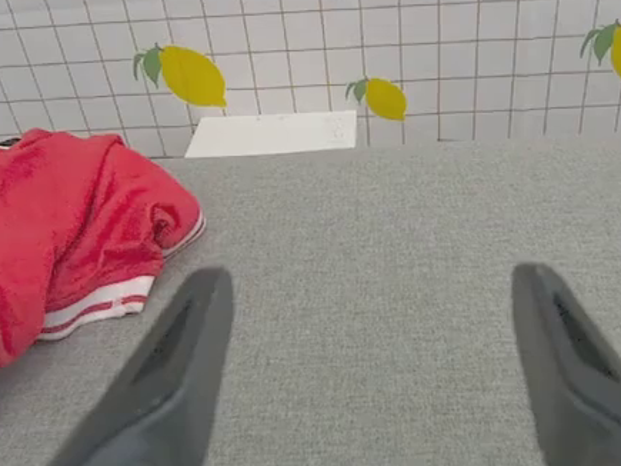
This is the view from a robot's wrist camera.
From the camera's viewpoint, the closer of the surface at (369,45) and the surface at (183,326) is the surface at (183,326).
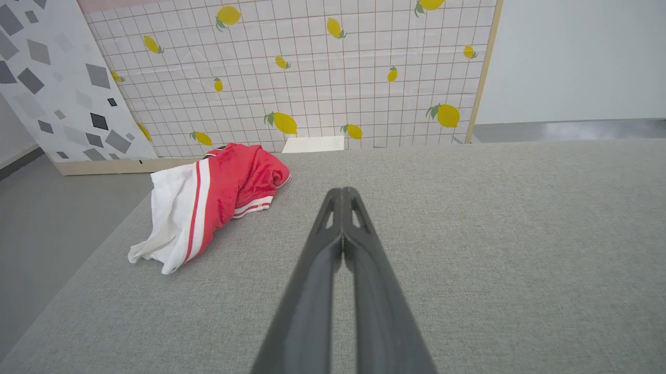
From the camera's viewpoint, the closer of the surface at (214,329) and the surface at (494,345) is the surface at (494,345).
